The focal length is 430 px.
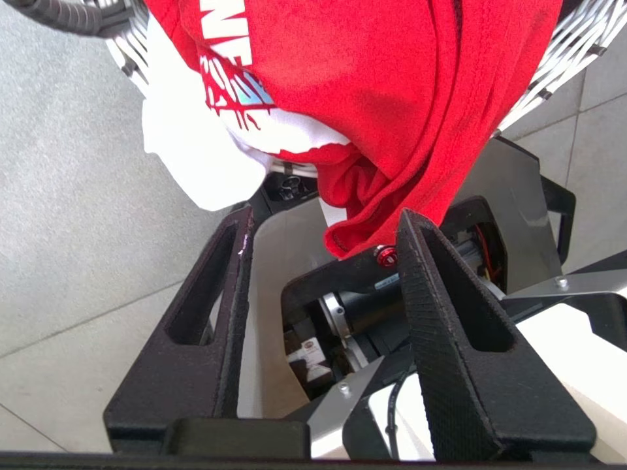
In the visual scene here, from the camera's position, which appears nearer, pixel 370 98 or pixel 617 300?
pixel 370 98

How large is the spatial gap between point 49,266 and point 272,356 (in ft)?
1.207

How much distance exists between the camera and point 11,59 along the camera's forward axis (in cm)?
45.8

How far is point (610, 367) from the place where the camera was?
297mm

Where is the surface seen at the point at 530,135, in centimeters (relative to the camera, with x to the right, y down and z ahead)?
(39.3, -18.1, 79.4)

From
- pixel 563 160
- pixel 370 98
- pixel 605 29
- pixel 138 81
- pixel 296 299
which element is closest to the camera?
pixel 370 98

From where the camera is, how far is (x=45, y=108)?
0.498 m

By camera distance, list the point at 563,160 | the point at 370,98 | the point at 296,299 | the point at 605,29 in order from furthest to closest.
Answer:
the point at 563,160, the point at 296,299, the point at 605,29, the point at 370,98

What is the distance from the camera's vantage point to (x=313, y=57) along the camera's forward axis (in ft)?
0.595

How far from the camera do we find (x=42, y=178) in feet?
1.778

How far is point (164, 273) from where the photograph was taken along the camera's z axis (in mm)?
709

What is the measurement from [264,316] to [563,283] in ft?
0.985

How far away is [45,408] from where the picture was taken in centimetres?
75.3

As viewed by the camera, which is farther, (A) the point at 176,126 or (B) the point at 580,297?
(B) the point at 580,297

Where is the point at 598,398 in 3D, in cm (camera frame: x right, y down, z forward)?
(18.2, 10.5, 27.9)

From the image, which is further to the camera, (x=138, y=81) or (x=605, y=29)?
(x=605, y=29)

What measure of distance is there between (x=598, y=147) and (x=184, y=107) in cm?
91.3

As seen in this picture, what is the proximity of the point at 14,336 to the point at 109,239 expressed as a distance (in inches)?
9.07

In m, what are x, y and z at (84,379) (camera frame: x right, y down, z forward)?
(-0.423, 0.267, 0.752)

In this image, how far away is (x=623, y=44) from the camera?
755 mm

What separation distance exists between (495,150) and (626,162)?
0.666 meters

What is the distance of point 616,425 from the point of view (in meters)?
0.261

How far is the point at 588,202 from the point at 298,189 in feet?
2.727
